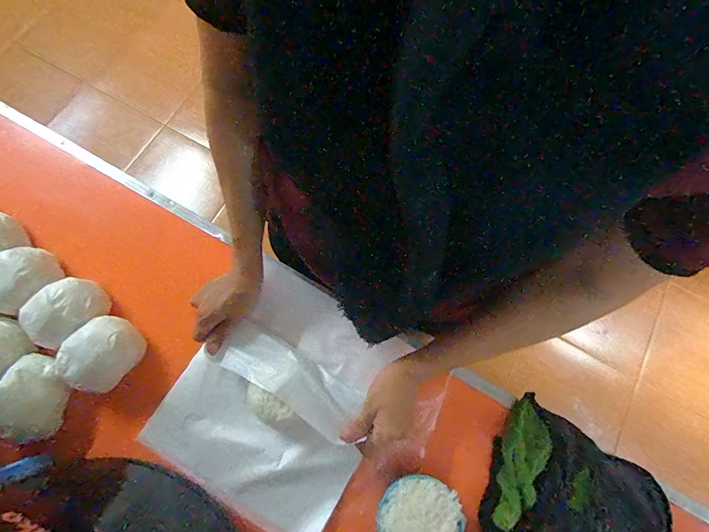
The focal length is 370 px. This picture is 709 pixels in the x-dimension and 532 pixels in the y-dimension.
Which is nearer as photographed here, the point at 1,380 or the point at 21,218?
the point at 1,380

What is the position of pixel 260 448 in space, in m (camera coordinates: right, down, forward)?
(-0.115, 0.223, 0.452)

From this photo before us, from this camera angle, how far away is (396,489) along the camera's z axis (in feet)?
1.348

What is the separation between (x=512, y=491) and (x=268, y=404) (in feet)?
1.015

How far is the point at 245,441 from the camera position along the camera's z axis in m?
0.455

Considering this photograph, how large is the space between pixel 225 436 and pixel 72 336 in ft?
0.708

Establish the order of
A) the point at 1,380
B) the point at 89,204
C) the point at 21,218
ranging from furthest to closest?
1. the point at 89,204
2. the point at 21,218
3. the point at 1,380

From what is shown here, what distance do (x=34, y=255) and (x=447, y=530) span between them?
0.591 metres

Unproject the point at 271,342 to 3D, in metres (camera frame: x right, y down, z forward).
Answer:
(-0.103, 0.096, 0.458)

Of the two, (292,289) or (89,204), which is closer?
(292,289)

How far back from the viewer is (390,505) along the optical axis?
0.403m

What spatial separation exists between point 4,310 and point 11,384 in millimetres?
92

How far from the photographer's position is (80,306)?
45.6 cm

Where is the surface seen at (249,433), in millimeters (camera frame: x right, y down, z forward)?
(-130, 208, 458)

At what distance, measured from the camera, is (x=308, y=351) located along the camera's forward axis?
1.580 ft

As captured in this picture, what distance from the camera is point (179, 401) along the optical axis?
458 millimetres

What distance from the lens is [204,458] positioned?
0.442 meters

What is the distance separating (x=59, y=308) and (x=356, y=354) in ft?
1.189

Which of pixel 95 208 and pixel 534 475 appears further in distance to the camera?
pixel 95 208

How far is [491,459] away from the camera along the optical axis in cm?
46.4

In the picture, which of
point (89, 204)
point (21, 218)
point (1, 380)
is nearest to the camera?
point (1, 380)

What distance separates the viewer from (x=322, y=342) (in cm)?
48.6

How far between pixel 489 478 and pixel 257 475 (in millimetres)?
282
